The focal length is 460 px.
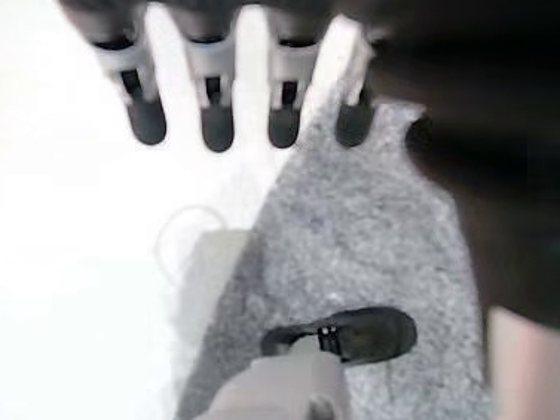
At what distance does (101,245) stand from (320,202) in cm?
30.9

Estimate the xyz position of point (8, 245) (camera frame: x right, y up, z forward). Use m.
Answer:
(-0.387, -0.051, 0.643)

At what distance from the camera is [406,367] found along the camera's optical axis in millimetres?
582

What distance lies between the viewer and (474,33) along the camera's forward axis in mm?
50

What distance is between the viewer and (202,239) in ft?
2.072

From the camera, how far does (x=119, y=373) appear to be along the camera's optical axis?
60.4cm

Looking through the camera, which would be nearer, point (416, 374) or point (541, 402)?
point (541, 402)

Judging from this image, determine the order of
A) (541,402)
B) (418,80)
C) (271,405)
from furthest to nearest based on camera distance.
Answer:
1. (271,405)
2. (541,402)
3. (418,80)

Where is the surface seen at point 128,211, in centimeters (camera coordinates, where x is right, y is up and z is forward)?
(-21.3, -0.2, 64.5)

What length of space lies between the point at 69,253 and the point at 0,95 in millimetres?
261

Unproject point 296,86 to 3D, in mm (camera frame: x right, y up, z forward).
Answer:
(5, 41, 159)

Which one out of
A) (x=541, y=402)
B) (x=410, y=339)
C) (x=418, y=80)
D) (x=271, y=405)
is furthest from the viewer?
(x=410, y=339)

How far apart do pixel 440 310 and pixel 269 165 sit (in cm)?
29.2

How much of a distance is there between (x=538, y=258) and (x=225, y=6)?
60 millimetres

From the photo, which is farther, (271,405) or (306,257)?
(306,257)

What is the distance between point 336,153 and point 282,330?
248 millimetres

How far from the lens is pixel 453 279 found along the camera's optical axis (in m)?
0.599

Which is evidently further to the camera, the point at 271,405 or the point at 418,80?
the point at 271,405

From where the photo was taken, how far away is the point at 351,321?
22.51 inches

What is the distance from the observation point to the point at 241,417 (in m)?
0.247

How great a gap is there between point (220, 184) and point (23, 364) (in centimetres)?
36.9

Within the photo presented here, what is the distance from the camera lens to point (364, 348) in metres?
0.560

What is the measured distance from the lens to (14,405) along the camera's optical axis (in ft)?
1.973
